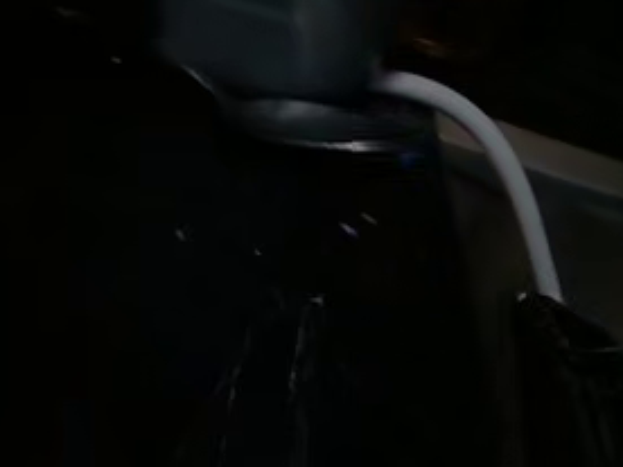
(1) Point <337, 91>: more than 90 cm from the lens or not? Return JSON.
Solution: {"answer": false}
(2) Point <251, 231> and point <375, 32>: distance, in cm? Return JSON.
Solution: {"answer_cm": 11.3}
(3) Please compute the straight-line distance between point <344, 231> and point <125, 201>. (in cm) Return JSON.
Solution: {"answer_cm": 6.9}
